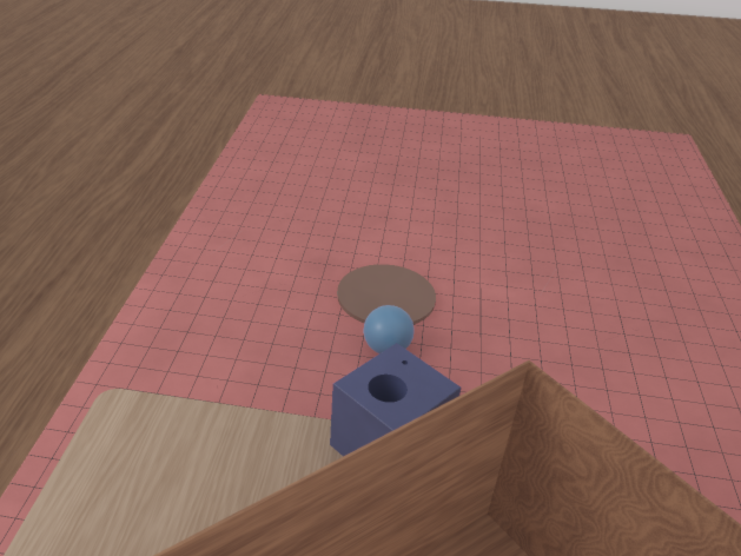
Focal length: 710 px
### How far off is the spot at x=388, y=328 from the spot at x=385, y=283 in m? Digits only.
0.102

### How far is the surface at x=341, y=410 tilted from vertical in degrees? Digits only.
0

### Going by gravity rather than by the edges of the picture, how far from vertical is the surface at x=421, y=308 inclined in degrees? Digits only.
89

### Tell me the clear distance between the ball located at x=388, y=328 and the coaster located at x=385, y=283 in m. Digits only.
0.011

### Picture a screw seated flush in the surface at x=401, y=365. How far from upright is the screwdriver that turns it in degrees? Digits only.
3

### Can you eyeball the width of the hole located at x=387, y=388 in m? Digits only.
0.025

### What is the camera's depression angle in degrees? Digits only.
36

